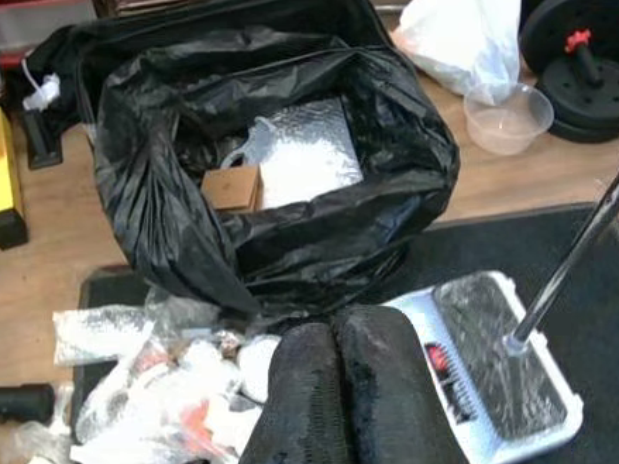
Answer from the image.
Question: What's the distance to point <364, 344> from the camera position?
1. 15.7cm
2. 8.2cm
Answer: 2. 8.2cm

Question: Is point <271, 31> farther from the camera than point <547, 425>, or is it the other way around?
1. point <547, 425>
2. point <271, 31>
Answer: 2. point <271, 31>

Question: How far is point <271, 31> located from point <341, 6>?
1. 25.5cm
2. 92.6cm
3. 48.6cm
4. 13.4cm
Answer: 4. 13.4cm

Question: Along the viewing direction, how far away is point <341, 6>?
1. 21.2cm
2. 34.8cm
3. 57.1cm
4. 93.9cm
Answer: 4. 93.9cm

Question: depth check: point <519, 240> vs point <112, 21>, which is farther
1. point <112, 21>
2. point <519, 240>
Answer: 2. point <519, 240>

